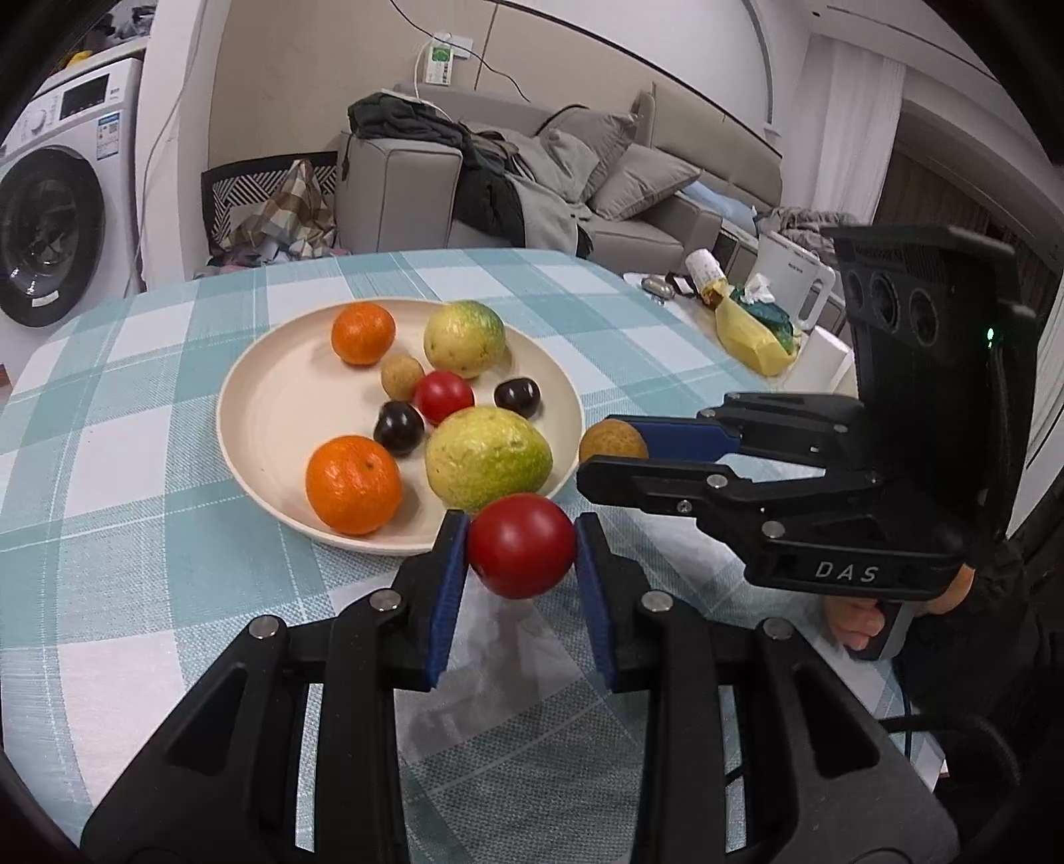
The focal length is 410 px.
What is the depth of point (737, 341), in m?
0.60
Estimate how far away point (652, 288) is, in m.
0.75
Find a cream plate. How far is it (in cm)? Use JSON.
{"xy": [266, 399], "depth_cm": 19.8}
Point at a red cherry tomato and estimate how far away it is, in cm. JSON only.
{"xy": [521, 545], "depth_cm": 10.3}
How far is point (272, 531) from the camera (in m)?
0.15
